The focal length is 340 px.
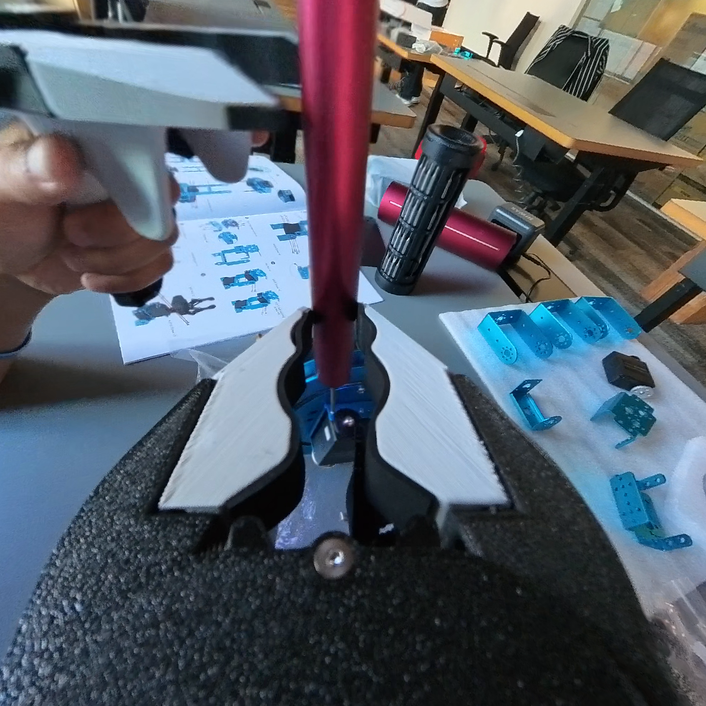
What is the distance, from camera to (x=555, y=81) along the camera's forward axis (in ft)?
9.548

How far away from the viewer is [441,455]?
0.074 metres

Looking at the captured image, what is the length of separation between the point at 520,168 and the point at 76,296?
66.78 inches

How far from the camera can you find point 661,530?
0.996 ft

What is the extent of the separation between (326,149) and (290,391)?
2.77 inches

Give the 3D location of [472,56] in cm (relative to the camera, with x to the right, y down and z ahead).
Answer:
(89.9, -227.3, 254.9)

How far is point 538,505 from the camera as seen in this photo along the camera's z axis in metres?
0.065

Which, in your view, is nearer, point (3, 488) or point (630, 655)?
point (630, 655)

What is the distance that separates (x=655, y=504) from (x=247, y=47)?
45.0cm

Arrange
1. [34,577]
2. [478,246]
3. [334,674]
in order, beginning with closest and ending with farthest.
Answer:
[334,674]
[34,577]
[478,246]

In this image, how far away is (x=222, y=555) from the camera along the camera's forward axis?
0.052 m

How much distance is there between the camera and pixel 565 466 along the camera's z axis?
12.88 inches

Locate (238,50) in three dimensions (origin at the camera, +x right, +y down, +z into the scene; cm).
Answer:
(-4.5, -11.9, 12.6)

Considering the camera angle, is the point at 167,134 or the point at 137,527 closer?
the point at 137,527

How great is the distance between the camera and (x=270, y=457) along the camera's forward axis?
0.235 ft

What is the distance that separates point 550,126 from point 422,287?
1283 mm

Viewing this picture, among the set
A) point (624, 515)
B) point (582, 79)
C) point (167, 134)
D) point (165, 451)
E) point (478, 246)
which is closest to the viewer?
point (165, 451)

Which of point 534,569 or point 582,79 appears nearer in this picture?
point 534,569

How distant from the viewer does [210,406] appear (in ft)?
0.274

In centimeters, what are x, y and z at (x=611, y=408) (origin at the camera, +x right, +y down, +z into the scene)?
(25.8, 5.5, 35.3)

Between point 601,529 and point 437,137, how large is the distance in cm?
33.5

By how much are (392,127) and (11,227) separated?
375.8 centimetres

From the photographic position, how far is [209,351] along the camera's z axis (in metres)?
0.316
